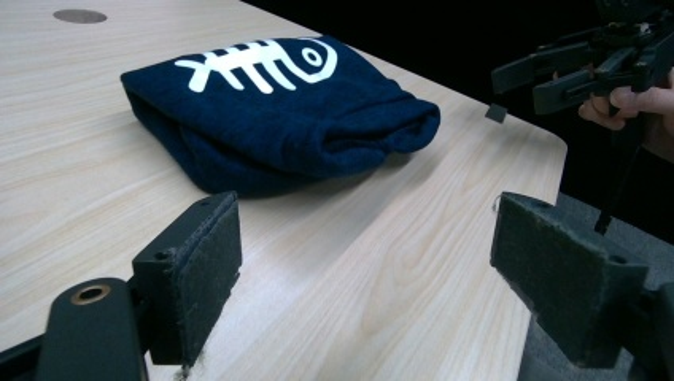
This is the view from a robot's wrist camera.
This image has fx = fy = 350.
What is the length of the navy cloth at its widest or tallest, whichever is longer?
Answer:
193 millimeters.
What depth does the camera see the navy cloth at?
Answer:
215 millimeters.
